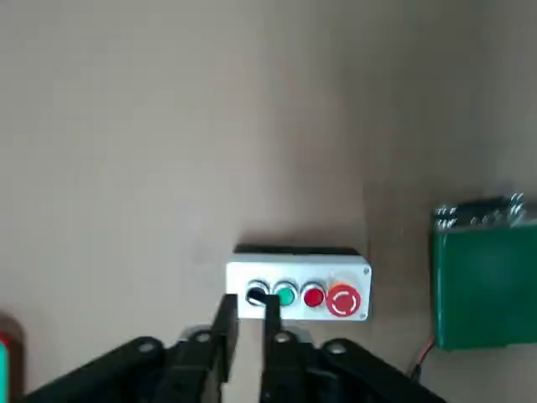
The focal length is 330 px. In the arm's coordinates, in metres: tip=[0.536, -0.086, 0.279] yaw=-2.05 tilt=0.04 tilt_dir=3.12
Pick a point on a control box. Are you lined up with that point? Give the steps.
Control box: at (320, 283)
Spot straight below the gripper: (264, 210)
Error right in the picture ≈ 0.067 m
Error up in the picture ≈ -0.075 m
Picture right, in the arm's axes = (cos(yaw), sin(yaw)) = (cos(-2.05), sin(-2.05)) = (-0.461, -0.887)
Picture up, in the arm's axes = (-sin(yaw), cos(yaw)) = (0.887, -0.461)
Move = error right × picture right + error up × picture up = 0.067 × (-0.461, -0.887) + (-0.075) × (0.887, -0.461) = (-0.097, -0.025) m
Target = tip + move = (0.536, -0.086) + (-0.097, -0.025) = (0.439, -0.111) m
Length of the move = √((-0.097)² + (-0.025)²) = 0.100 m
Lined up (within 0.02 m)? 0.100 ≥ 0.02, so no
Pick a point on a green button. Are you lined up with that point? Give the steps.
Green button: at (286, 294)
Spot straight below the gripper: (264, 210)
Error right in the picture ≈ 0.027 m
Error up in the picture ≈ -0.085 m
Picture right, in the arm's axes = (cos(yaw), sin(yaw)) = (cos(-2.05), sin(-2.05)) = (-0.461, -0.887)
Picture up, in the arm's axes = (-sin(yaw), cos(yaw)) = (0.887, -0.461)
Move = error right × picture right + error up × picture up = 0.027 × (-0.461, -0.887) + (-0.085) × (0.887, -0.461) = (-0.088, 0.015) m
Target = tip + move = (0.536, -0.086) + (-0.088, 0.015) = (0.448, -0.071) m
Length of the move = √((-0.088)² + 0.015²) = 0.089 m
Lined up (within 0.02 m)? 0.089 ≥ 0.02, so no
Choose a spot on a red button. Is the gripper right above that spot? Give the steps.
Red button: at (344, 300)
Spot straight below the gripper: (264, 210)
Error right in the picture ≈ 0.092 m
Error up in the picture ≈ -0.088 m
Picture right, in the arm's axes = (cos(yaw), sin(yaw)) = (cos(-2.05), sin(-2.05)) = (-0.461, -0.887)
Picture up, in the arm's axes = (-sin(yaw), cos(yaw)) = (0.887, -0.461)
Move = error right × picture right + error up × picture up = 0.092 × (-0.461, -0.887) + (-0.088) × (0.887, -0.461) = (-0.120, -0.041) m
Target = tip + move = (0.536, -0.086) + (-0.120, -0.041) = (0.416, -0.127) m
Length of the move = √((-0.120)² + (-0.041)²) = 0.127 m
Lined up (within 0.02 m)? 0.127 ≥ 0.02, so no
